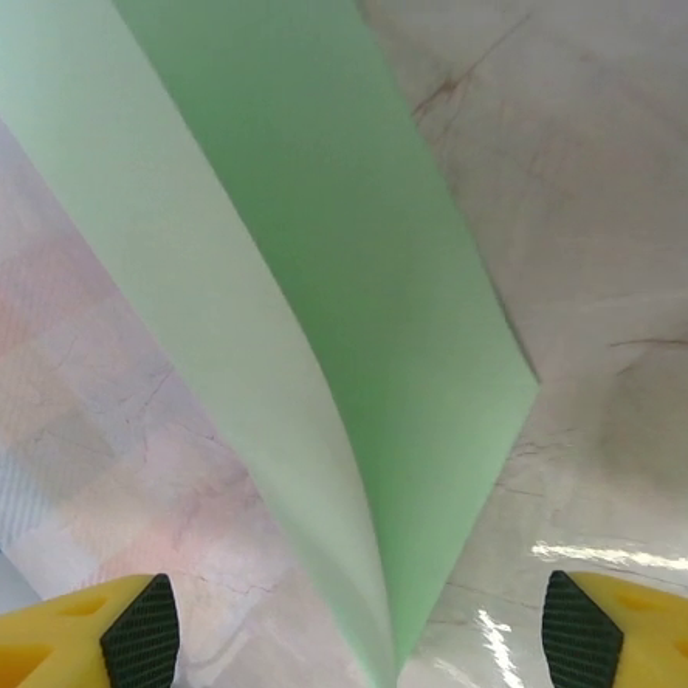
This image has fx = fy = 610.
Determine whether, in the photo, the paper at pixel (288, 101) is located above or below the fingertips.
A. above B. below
A
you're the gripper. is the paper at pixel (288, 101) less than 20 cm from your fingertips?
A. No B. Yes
B
